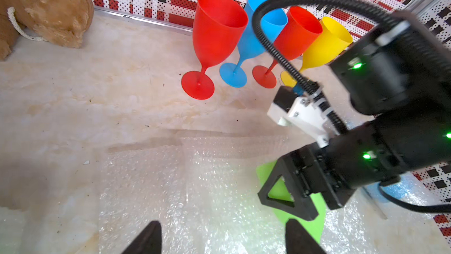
How does the arm need to move the fingertips, in the gripper frame, to reach the blue goblet at column 246, row 53? [inches] -> right by 2.1in, up by 1.0in and forward by 14.2in
Would the gripper have to move left or right to meet the bubble wrap sheet at column 190, row 185? -> left
